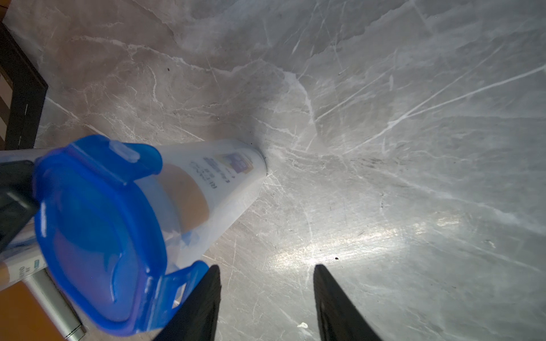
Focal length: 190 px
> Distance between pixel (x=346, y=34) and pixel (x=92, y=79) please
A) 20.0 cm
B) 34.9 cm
B)
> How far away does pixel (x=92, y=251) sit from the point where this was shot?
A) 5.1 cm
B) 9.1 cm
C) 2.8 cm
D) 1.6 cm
B)
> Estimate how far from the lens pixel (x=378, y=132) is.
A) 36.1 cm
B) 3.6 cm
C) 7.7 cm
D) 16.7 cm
D)
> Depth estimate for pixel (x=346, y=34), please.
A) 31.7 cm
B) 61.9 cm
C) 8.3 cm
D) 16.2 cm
D)
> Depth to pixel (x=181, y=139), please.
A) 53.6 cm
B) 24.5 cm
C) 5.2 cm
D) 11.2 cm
B)
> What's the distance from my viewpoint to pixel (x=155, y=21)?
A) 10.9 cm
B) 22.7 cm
B)
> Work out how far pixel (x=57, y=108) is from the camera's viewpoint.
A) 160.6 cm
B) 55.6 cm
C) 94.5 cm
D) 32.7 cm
D)
